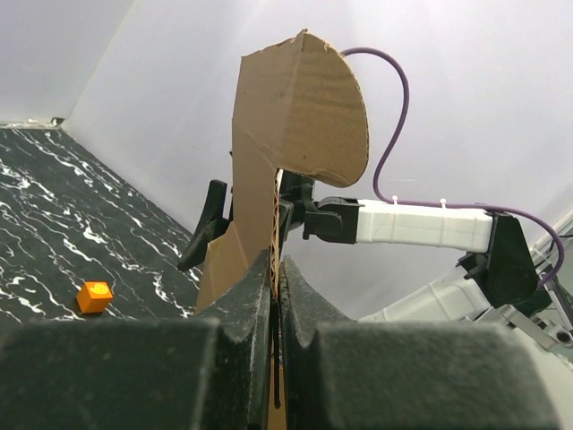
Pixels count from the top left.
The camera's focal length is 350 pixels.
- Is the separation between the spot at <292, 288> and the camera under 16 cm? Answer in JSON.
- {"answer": true}
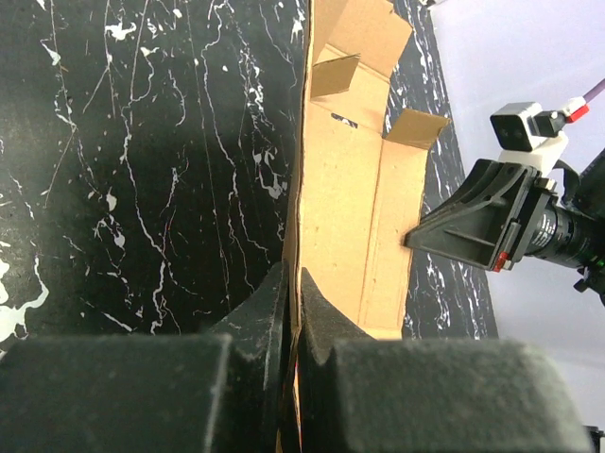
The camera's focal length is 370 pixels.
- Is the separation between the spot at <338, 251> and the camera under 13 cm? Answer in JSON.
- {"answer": false}
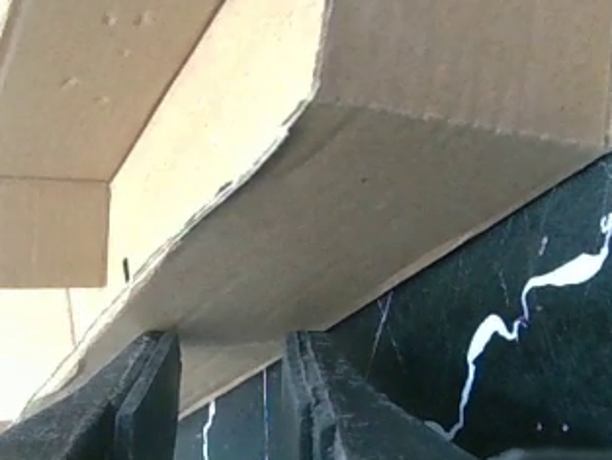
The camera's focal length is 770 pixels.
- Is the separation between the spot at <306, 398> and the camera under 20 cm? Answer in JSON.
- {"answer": true}
